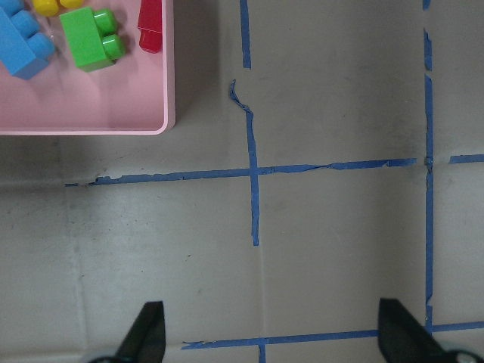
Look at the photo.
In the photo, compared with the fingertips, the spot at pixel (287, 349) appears lower.
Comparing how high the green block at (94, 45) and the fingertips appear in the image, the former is higher.
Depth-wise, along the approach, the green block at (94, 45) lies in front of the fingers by 10.9 inches.
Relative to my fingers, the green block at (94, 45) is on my left.
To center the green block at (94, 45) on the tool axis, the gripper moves 7.4 inches left and 7.4 inches up.
